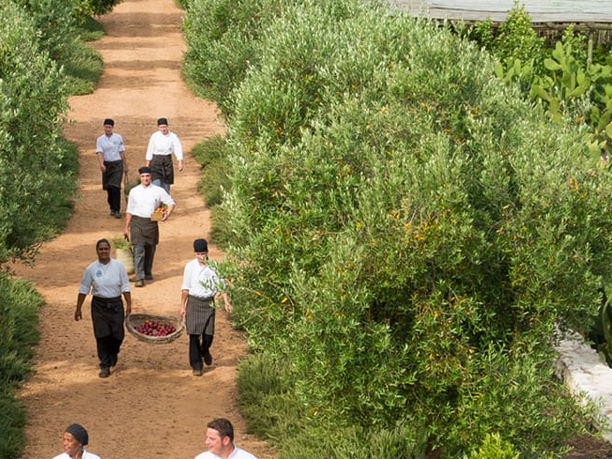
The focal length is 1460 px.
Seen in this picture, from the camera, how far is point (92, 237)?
2168 centimetres

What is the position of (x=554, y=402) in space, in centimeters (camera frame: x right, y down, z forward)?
(178, 125, 1085)

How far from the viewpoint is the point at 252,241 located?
11438 millimetres

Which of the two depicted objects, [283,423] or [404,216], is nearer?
[404,216]

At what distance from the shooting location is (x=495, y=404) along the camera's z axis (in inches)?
412

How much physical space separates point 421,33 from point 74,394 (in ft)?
17.2

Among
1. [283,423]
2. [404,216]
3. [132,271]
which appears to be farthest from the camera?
[132,271]

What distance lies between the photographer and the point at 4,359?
1537 cm

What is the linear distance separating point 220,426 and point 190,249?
1151 centimetres

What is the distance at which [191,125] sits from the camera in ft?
95.8

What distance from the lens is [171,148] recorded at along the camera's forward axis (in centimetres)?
2036

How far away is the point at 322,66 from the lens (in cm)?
1479

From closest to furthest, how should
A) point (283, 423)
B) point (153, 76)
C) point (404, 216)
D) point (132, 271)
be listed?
point (404, 216), point (283, 423), point (132, 271), point (153, 76)

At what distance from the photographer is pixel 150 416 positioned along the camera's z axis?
14.6 meters

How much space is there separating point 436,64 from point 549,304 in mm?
3768

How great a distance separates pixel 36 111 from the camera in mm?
19019

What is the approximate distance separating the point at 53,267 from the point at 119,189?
2.18 metres

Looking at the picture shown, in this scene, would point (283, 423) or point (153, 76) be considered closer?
point (283, 423)

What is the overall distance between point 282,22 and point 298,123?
4.40 meters

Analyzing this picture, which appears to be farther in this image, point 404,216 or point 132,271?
point 132,271

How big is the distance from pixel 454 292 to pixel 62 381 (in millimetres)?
6220

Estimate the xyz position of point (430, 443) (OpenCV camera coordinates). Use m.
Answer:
(0.96, 1.68, 11.60)

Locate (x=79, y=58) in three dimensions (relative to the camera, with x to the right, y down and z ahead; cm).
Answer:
(-526, -397, 3359)
